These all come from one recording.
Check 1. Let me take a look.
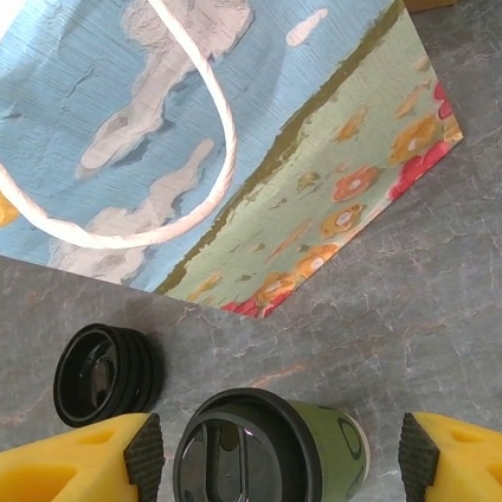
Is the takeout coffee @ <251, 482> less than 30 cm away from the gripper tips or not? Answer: yes
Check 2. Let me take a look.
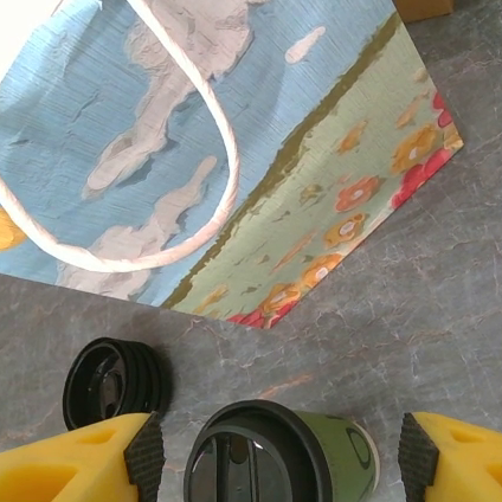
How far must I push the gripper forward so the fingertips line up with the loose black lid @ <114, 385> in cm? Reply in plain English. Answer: Something like 25.5 cm.
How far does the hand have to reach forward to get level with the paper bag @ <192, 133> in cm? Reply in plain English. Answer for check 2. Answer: Something like 13.6 cm.
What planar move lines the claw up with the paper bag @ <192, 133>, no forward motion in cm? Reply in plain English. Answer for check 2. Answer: Just 3.8 cm left and 3.4 cm up.
